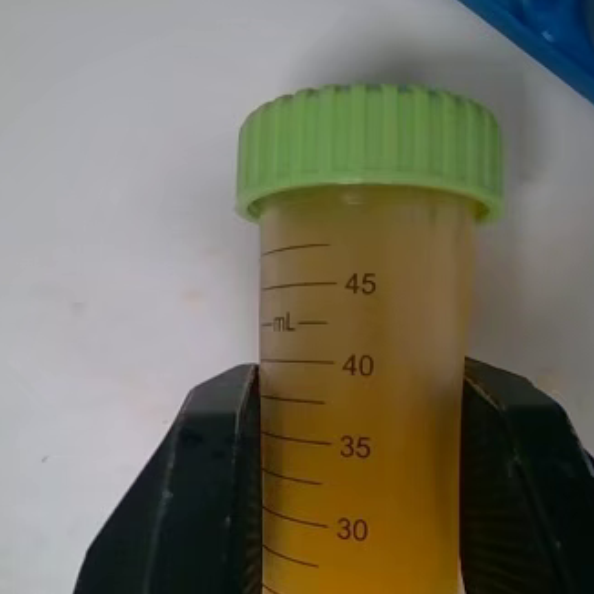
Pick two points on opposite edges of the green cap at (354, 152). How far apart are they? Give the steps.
Real size ≈ 3.2 cm
Edges: (239, 152), (500, 152)
Size in pixels = 500 - 239 = 261 px
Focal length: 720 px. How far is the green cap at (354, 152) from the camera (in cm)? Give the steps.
Depth = focal length * real size / size in pixels = 720 * 3.2 / 261 = 8.8 cm
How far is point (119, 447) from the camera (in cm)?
12.0
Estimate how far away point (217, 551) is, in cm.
6.3
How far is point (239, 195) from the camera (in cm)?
9.2
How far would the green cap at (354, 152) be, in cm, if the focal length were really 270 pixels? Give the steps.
Depth = focal length * real size / size in pixels = 270 * 3.2 / 261 = 3.3 cm
